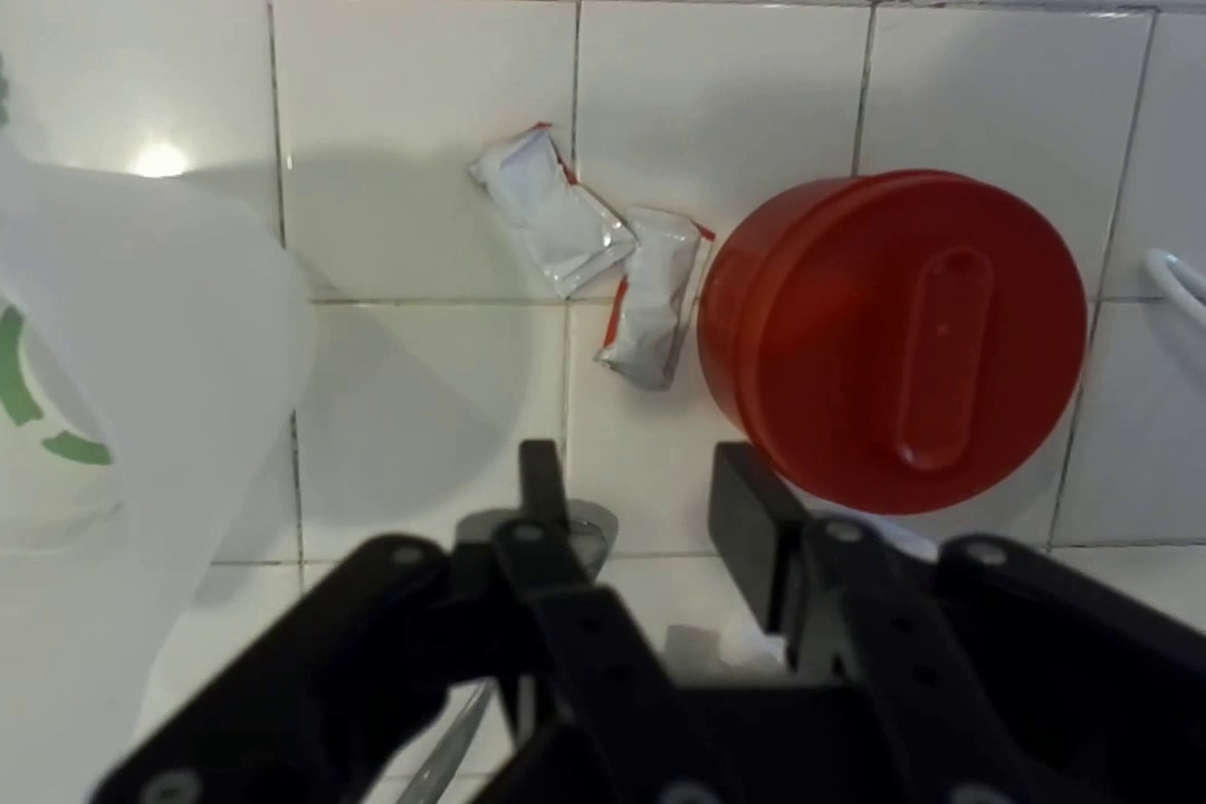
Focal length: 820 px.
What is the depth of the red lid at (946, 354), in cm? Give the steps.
Actual size ≈ 11.6 cm
Edges: (749, 292), (1071, 393)
Size in pixels = √((1071 - 749)² + (393 - 292)²) = 337 px
Distance = focal length · actual size / size in pixels = 820 · 11.6 / 337 = 28.2 cm
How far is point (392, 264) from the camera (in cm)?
31.8
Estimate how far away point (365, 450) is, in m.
0.338
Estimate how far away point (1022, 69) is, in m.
0.314
